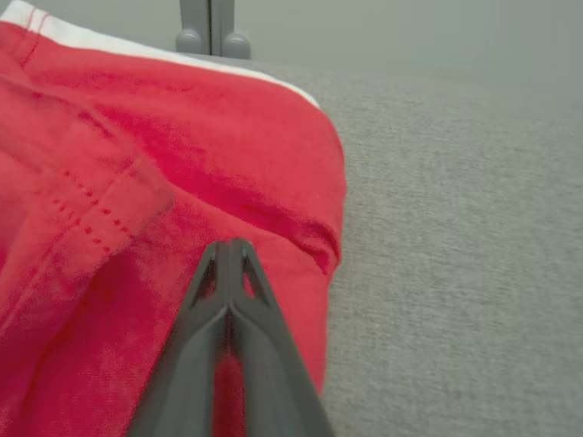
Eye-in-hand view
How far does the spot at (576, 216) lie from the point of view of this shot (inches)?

7.7 inches

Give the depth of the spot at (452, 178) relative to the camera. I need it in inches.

7.9 inches

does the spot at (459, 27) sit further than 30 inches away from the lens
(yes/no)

no

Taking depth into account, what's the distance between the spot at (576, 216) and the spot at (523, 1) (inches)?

15.9 inches

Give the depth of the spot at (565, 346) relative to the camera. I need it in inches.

6.0 inches

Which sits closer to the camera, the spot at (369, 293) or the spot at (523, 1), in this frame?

the spot at (369, 293)

